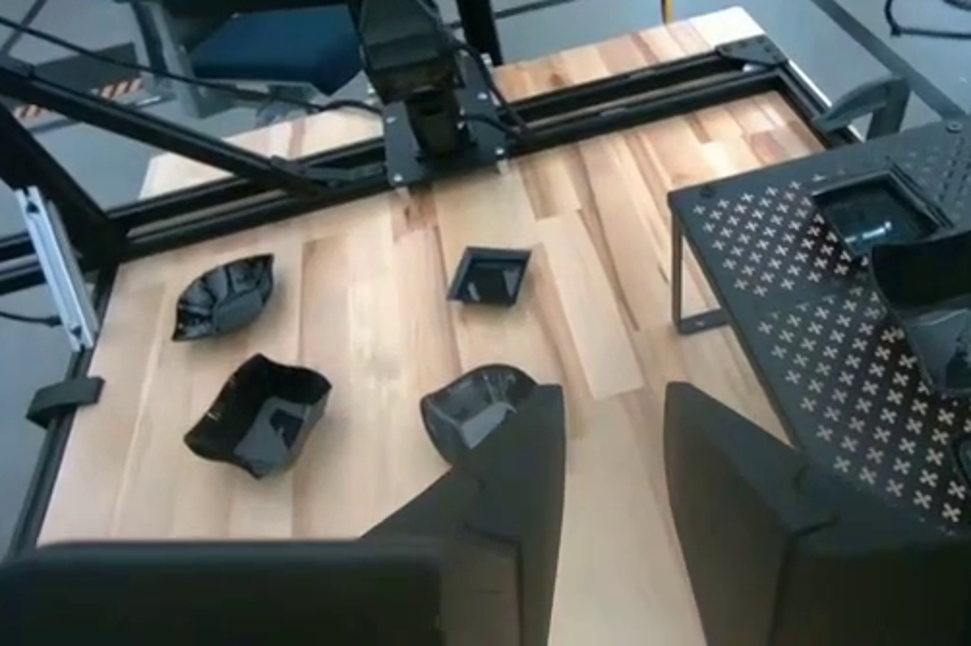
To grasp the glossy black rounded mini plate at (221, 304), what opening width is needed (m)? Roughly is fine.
0.09

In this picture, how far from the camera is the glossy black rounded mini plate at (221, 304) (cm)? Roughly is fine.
56

